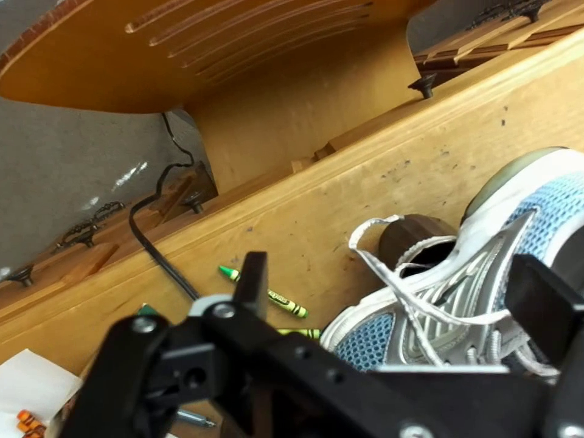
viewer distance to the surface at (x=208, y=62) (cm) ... 48.6
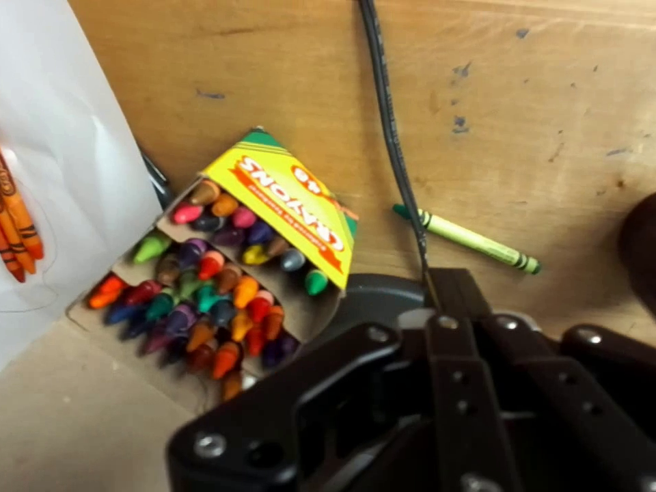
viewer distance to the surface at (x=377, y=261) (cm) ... 29.2
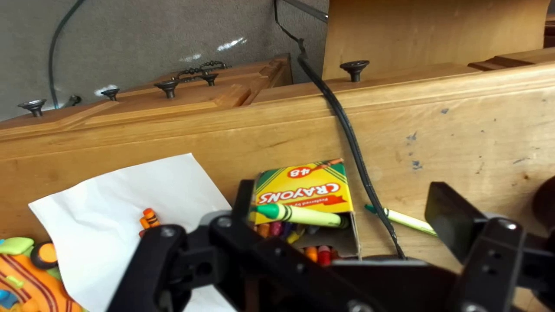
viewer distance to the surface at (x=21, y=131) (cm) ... 34.8
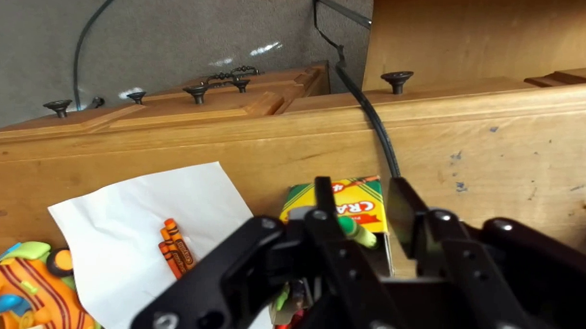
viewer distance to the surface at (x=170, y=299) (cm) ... 8.6
